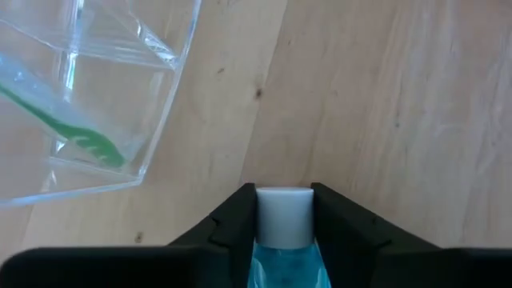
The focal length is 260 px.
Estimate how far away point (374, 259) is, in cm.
5.8
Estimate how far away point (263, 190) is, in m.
0.09
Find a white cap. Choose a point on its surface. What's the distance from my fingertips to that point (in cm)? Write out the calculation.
Where the fingertips would meet: at (282, 191), depth ≈ 11.0 cm
White cap: at (285, 202), depth ≈ 8.7 cm
Forward = object depth − fingertip depth = 8.7 − 11.0 = -2.3 cm
Right of the fingertips ≈ -0.1 cm
Down from the fingertips ≈ 0.0 cm
Straight-line distance = √(forward² + right² + down²) = √((-2.3)² + (-0.1)² + 0.0²) = 2.3 cm
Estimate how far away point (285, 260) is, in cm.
9.1
